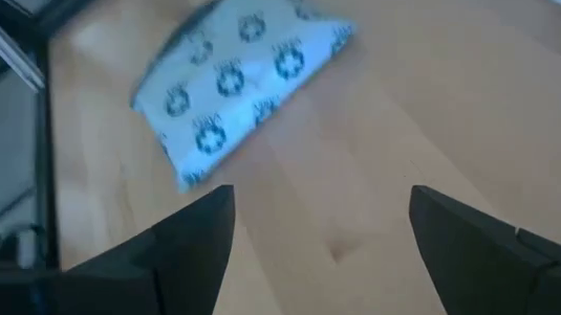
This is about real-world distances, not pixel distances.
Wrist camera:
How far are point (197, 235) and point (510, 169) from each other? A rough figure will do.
I get 0.19 m.
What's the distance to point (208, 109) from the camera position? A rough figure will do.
Point (208, 109) sits about 0.26 m away.
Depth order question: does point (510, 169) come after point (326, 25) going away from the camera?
No
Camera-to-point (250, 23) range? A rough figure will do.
That's 0.28 m.
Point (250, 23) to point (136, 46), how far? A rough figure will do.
My estimate is 0.21 m.
